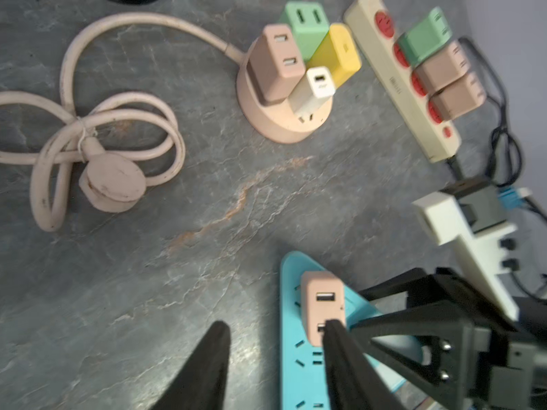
which is nearer, the point at [84, 310] or the point at [456, 112]
point at [84, 310]
I need the depth offset of the point at [385, 241] relative to the point at [217, 286], please. Report lengths in centimeters.
9.4
Estimate the distance between the camera and the point at [443, 80]. Report lengths in centimeters.
30.2
what is distance of the point at [251, 212] to the camera
Report lengths in centimeters.
22.4
How far is the point at [456, 112] to the point at [298, 68]? Report lengths in centimeters.
26.9
